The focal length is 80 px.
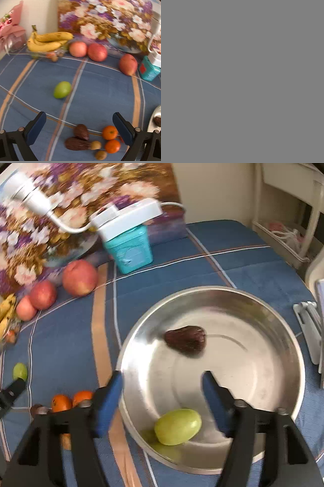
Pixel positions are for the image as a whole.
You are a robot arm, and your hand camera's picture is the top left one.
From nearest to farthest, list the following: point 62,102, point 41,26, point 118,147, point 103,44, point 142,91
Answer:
point 118,147 < point 62,102 < point 142,91 < point 103,44 < point 41,26

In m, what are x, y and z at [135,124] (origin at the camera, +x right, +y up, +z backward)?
(0.157, -0.119, -0.159)

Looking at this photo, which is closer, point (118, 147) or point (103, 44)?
point (118, 147)

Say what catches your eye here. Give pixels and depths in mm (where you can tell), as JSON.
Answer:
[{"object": "green fruit", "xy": [62, 89], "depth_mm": 190}, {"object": "teal box", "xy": [149, 72]}]

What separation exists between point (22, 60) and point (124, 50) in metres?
0.477

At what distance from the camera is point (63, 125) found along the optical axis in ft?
0.535

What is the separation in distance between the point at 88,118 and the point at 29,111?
0.160 metres

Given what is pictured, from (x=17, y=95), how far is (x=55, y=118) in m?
0.158

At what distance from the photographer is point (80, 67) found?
270 millimetres

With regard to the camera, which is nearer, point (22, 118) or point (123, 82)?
point (22, 118)

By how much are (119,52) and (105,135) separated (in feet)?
1.031

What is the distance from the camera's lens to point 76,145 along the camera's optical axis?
4.49 inches

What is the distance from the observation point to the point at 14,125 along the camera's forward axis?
0.472ft

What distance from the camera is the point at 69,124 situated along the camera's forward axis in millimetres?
166

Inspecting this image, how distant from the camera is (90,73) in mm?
255

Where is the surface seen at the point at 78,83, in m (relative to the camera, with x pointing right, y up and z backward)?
(-0.005, -0.009, -0.232)

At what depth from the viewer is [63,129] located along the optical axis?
0.516 ft

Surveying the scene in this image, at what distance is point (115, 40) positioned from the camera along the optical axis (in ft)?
0.903
